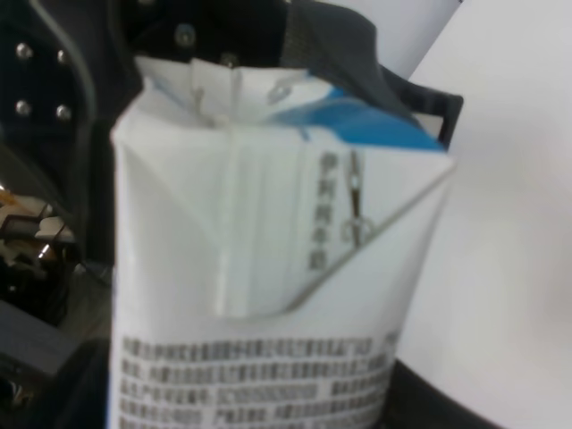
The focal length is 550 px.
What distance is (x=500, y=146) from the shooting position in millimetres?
554

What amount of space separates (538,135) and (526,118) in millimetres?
31

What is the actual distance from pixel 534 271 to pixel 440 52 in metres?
0.393

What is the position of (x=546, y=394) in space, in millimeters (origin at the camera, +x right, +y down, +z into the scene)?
(181, 120, 393)

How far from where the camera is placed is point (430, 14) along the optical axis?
2.501 feet

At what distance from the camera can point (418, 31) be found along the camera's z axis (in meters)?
0.770

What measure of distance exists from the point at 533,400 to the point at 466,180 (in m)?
0.241

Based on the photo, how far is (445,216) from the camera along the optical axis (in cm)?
56.5

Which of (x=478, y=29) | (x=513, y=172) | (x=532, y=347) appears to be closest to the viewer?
(x=532, y=347)

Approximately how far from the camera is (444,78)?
2.288 feet

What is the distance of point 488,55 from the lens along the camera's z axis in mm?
649

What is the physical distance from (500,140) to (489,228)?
0.104 metres

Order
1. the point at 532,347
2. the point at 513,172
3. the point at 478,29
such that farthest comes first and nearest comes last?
the point at 478,29, the point at 513,172, the point at 532,347

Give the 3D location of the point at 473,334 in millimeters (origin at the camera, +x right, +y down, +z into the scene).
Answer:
(154, 92, 466)

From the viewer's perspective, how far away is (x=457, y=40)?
0.721 metres

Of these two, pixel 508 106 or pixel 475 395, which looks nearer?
pixel 475 395

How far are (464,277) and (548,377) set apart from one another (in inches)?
4.94

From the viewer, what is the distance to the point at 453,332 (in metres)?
0.483

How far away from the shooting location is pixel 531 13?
2.058 ft

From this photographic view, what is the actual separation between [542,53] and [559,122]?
0.354 feet

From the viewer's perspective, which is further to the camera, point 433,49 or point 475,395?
point 433,49

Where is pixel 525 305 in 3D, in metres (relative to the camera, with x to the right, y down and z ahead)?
(0.187, 0.063, 0.442)

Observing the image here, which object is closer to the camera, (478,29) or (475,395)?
(475,395)
